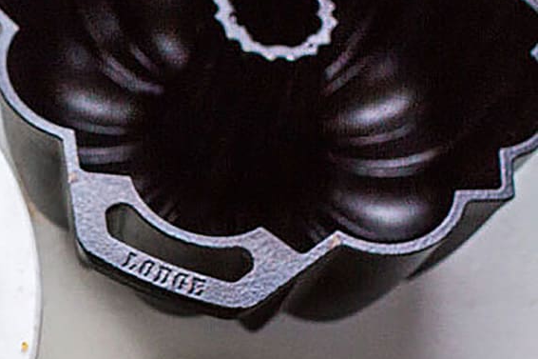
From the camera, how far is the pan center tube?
The depth is 1038 millimetres.
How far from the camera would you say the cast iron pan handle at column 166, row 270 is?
938 millimetres from the camera.
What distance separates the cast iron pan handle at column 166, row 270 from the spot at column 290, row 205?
I get 147 millimetres.
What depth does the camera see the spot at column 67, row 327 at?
I'd estimate 1057 millimetres.
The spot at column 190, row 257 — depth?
The spot at column 190, row 257 sits about 962 millimetres away.
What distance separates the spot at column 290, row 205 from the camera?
Around 1067 millimetres.
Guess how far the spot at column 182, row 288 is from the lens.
About 937 millimetres from the camera.
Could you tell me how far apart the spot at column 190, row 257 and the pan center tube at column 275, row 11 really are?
My estimate is 144 millimetres.
